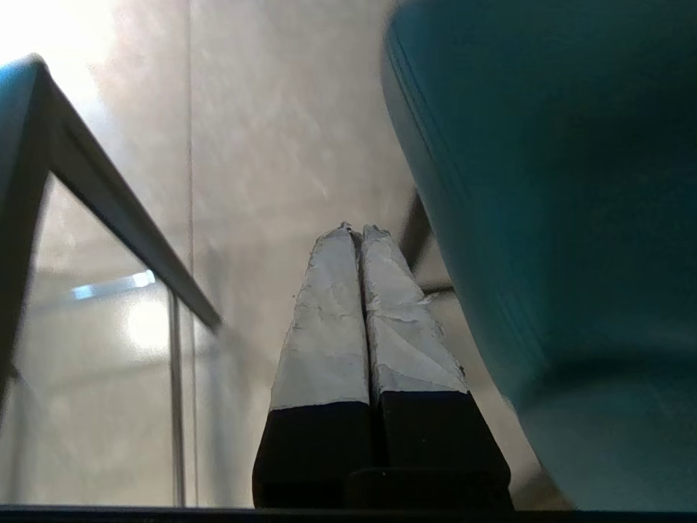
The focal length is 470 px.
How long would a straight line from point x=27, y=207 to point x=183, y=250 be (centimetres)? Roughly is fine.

It's about 60 centimetres.

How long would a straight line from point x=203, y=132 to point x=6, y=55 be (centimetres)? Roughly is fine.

It's about 71 centimetres.

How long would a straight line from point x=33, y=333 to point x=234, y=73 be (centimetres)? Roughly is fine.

It's about 78 centimetres.

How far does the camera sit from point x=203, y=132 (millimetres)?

That's 1100 millimetres.

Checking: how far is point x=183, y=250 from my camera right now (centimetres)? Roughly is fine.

I'd estimate 93 centimetres.

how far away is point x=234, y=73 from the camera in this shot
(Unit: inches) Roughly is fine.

Around 47 inches.

